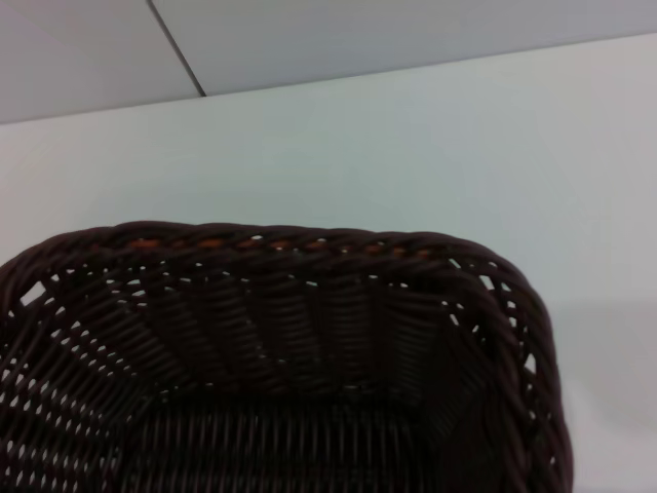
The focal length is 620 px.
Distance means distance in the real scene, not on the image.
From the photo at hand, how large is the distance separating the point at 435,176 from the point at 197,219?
139mm

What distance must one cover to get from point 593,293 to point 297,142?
18.9 cm

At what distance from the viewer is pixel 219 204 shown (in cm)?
36.4

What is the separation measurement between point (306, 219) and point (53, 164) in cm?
18.1

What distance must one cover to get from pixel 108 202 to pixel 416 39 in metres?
0.21

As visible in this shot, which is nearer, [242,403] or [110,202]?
[242,403]

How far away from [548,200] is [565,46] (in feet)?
0.36

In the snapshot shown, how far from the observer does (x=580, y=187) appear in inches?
12.83

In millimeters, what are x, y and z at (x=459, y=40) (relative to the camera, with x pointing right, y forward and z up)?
(73, 367, 122)

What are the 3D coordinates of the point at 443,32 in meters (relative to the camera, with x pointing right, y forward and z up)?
(0.063, 0.361, 0.125)

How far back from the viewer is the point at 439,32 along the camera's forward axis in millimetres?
361

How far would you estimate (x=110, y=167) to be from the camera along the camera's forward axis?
39.6 centimetres

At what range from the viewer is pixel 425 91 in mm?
380

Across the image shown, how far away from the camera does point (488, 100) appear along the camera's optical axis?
14.48 inches

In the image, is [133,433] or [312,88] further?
[312,88]

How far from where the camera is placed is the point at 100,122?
41.7 centimetres

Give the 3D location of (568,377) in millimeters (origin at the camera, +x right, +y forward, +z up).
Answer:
(102, 276, -57)

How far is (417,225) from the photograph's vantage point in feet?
1.09

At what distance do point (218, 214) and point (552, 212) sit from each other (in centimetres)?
18.4

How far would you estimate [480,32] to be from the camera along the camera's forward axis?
362 millimetres
